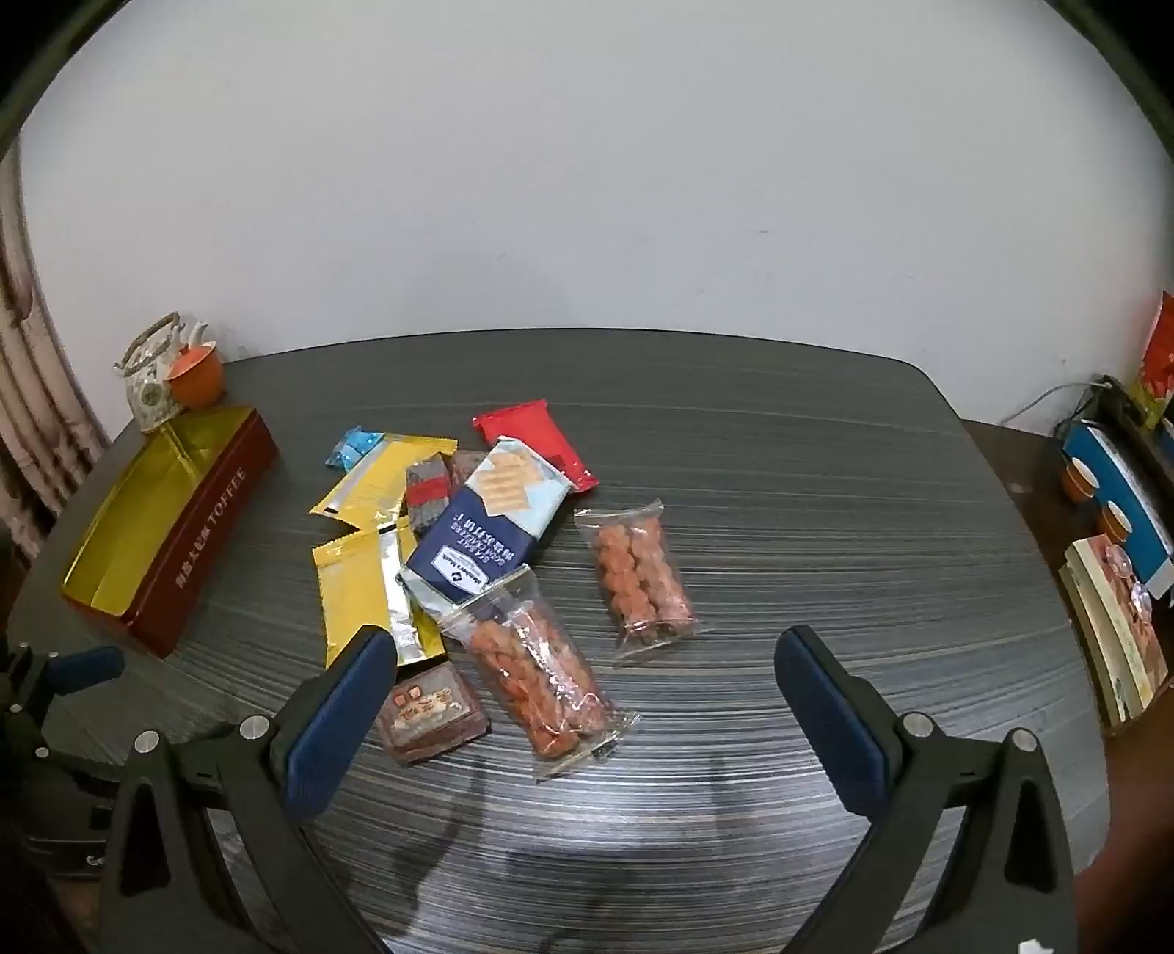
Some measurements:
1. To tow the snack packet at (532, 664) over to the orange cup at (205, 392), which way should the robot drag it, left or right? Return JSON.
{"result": "left"}
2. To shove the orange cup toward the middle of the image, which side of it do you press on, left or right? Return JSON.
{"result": "left"}
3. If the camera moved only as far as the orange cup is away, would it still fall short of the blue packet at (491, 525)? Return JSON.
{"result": "no"}
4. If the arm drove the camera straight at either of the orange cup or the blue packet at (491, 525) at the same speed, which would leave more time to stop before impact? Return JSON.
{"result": "the orange cup"}
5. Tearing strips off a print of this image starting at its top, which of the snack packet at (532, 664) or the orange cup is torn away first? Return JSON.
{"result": "the orange cup"}
